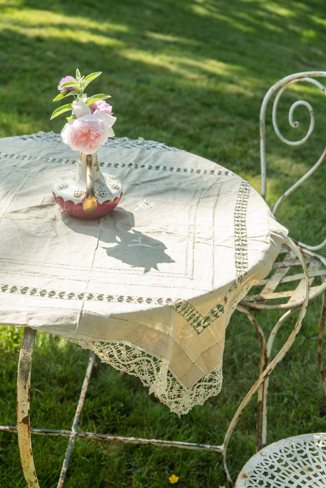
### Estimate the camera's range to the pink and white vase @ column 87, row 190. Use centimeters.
around 142.9 centimeters

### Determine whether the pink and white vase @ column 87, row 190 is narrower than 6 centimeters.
no

